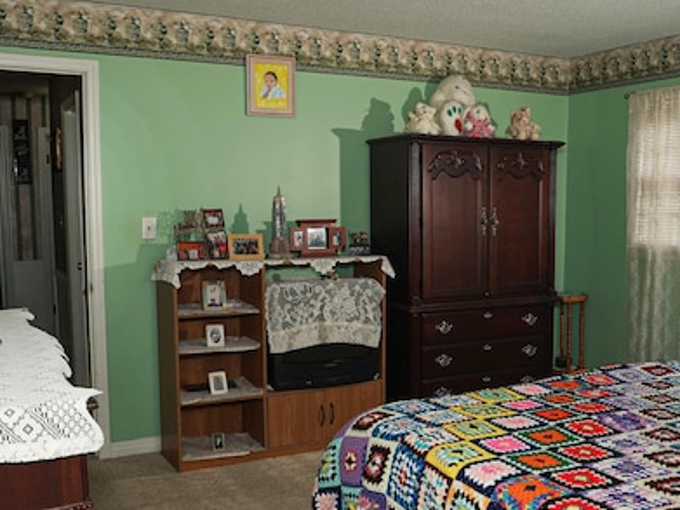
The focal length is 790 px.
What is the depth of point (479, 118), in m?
4.92
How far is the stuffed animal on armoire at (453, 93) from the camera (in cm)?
492.0
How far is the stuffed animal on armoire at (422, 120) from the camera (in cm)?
475.0
